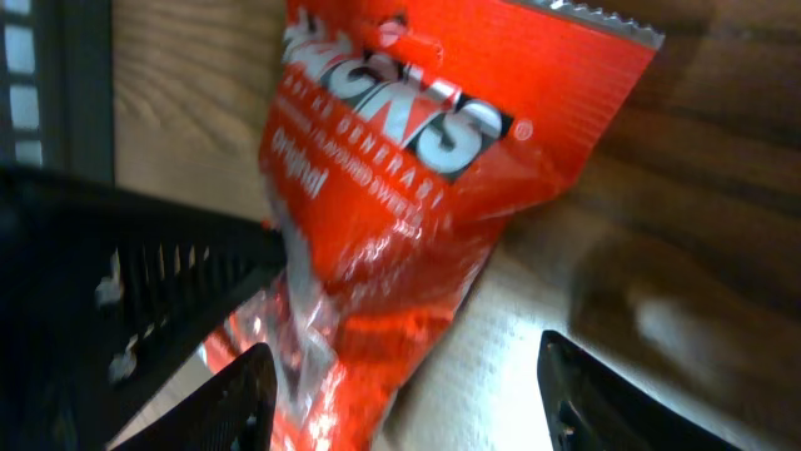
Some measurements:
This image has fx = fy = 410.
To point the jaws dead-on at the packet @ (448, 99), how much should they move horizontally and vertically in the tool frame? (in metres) right by 0.012, up by 0.059
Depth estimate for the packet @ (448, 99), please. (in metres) 0.091
